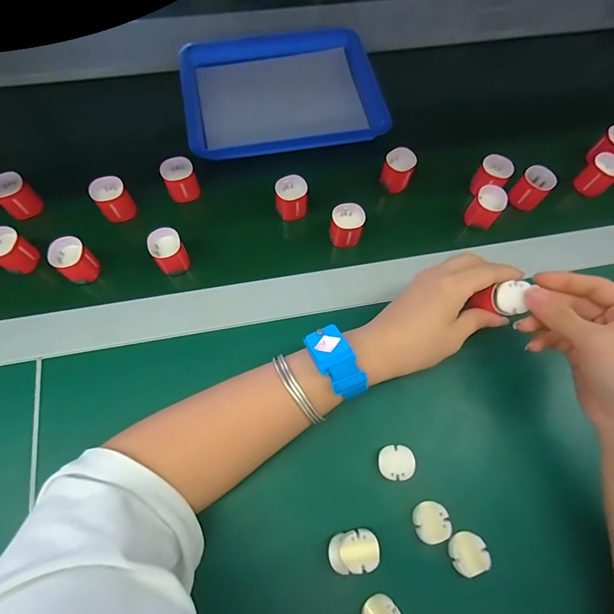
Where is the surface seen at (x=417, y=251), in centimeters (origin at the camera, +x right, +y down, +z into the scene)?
(12.7, -6.4, 44.8)

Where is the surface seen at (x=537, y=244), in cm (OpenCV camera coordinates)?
(22.4, -6.1, 37.8)

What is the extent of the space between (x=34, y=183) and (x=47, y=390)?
0.974 metres

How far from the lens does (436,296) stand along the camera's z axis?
0.274 metres

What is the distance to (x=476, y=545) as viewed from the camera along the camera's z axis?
28.2 centimetres

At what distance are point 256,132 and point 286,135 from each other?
3.7 cm

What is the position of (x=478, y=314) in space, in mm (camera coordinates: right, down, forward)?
(136, 6, 309)

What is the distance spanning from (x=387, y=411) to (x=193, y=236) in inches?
10.27

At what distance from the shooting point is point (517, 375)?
1.137 feet

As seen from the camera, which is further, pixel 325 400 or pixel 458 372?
pixel 458 372

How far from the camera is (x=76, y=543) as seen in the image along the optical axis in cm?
18.2

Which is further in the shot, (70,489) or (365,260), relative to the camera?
(365,260)

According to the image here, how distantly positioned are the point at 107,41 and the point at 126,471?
0.999 metres

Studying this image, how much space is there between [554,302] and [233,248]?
29.8cm

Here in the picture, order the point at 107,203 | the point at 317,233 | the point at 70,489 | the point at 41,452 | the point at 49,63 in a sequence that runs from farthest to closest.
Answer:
the point at 49,63 → the point at 317,233 → the point at 107,203 → the point at 41,452 → the point at 70,489

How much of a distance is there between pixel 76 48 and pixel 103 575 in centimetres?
104.7

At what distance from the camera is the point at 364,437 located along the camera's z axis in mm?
307

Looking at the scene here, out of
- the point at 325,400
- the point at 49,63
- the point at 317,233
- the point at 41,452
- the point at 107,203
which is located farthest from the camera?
the point at 49,63

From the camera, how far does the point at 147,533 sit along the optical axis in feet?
0.701

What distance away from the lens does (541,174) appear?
15.56 inches

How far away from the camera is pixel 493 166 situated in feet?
1.321

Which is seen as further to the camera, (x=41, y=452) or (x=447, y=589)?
(x=41, y=452)

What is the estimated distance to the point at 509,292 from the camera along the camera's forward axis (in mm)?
299
